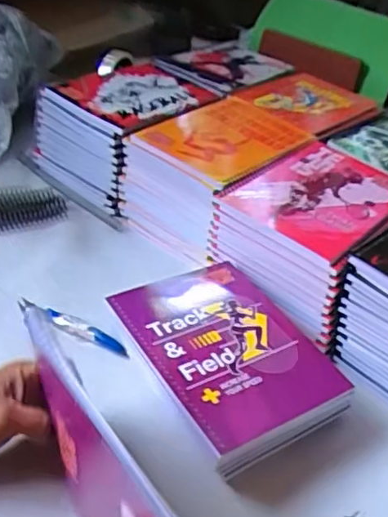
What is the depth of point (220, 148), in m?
0.69
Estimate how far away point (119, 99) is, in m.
0.76
